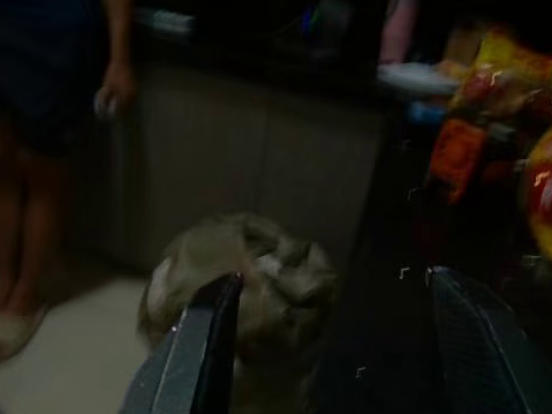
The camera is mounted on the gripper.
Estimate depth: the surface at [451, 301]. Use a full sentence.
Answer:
The camera sees the surface at [451, 301] at a depth of 97 mm.
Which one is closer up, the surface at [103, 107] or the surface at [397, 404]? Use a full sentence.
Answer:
Of the two, the surface at [103, 107] and the surface at [397, 404], the one nearest the camera is the surface at [397, 404].
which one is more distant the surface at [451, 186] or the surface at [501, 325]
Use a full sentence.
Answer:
Measured from the camera, the farther of the surface at [451, 186] and the surface at [501, 325] is the surface at [451, 186].
